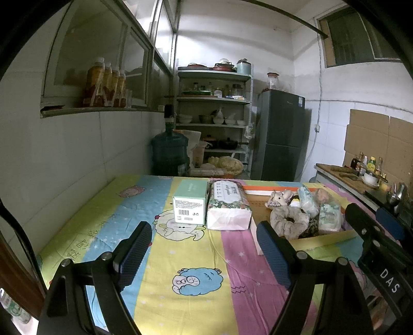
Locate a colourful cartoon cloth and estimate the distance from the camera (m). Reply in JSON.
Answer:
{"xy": [196, 281], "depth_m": 0.200}

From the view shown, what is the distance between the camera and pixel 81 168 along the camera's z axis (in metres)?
0.354

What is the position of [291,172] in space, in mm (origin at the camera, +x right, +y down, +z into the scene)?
(1288, -108, 2112)

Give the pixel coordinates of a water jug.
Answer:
(169,152)

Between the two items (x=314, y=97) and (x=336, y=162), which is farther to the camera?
(x=314, y=97)

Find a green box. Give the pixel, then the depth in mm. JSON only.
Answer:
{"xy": [189, 203], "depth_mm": 310}

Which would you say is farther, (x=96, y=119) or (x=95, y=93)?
(x=96, y=119)

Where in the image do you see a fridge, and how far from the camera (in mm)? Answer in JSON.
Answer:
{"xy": [280, 137], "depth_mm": 1865}

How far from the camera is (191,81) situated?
1999mm

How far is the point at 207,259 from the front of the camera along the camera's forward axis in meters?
0.244

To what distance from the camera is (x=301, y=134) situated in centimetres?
185.9

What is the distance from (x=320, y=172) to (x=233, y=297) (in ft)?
4.489

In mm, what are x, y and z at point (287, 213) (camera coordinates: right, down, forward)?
(188, 77, 323)

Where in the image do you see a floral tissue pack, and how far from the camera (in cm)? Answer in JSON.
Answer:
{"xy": [228, 206], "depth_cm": 29.5}

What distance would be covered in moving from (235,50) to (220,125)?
1.364m

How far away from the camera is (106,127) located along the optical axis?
481mm

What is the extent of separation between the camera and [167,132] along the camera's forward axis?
1.064 m

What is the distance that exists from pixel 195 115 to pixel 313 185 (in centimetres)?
192.3

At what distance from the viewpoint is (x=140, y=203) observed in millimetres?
397

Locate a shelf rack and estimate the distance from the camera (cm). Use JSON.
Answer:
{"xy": [214, 116], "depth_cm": 200.2}

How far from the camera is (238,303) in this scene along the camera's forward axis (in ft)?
0.531

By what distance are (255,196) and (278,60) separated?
2.729 metres

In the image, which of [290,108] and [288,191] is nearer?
[288,191]
